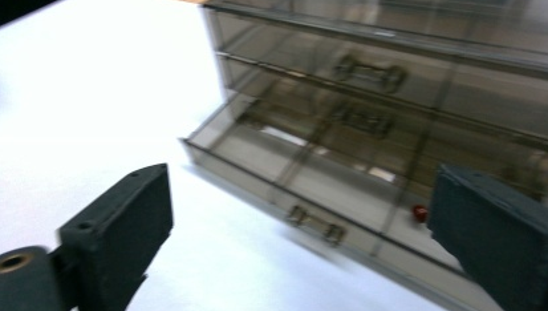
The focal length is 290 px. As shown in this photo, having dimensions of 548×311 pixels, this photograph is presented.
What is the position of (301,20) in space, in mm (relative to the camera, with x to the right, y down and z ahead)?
(15, -73, 157)

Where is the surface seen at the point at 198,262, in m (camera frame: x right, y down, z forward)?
(-0.048, 0.068, 0.182)

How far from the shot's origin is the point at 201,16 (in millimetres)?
419

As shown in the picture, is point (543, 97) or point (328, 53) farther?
point (328, 53)

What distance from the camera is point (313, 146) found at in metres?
0.23

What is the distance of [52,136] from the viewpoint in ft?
0.91

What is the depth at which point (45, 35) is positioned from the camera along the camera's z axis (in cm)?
43.6

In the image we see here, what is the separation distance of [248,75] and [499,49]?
0.469ft

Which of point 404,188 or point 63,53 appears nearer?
point 404,188

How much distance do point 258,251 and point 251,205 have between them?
35 mm

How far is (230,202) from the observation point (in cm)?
20.8

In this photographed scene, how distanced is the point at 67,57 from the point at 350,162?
39.8 centimetres

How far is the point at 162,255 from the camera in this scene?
18.7cm

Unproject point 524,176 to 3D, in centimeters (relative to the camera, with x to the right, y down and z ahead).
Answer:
(12.9, 1.1, 14.8)

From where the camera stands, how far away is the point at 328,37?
0.503ft

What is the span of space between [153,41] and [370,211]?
35.3cm

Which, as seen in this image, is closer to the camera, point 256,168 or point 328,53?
point 328,53

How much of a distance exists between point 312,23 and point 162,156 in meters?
0.16

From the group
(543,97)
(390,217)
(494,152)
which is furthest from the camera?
(390,217)

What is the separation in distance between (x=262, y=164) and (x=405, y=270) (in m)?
0.12

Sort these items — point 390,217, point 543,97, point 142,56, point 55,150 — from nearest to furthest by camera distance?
point 543,97 < point 390,217 < point 55,150 < point 142,56

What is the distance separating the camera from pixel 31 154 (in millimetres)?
264

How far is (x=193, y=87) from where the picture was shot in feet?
1.00
